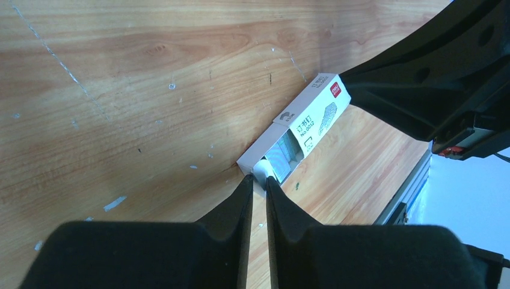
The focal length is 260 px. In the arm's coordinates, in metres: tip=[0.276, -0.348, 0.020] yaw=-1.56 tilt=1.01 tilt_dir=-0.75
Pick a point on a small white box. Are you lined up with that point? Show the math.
Small white box: pixel (285, 144)
Spot straight below the gripper: (244, 174)
Gap right in the image ≈ 0.021 m
Gap up in the image ≈ 0.018 m
Image right, in the arm's axes = (cos(yaw), sin(yaw)) = (cos(-1.56), sin(-1.56)) = (0.011, -1.000)
Image up, in the arm's axes = (-sin(yaw), cos(yaw)) = (1.000, 0.011)
Move = gap right * image right + gap up * image up = 0.021 * (0.011, -1.000) + 0.018 * (1.000, 0.011) = (0.018, -0.021) m
Target = tip + move = (0.276, -0.348) + (0.018, -0.021) = (0.294, -0.369) m
Length of the move = sqrt(0.018^2 + (-0.021)^2) = 0.028 m
Lined up (within 0.02 m)? 0.028 >= 0.02, so no
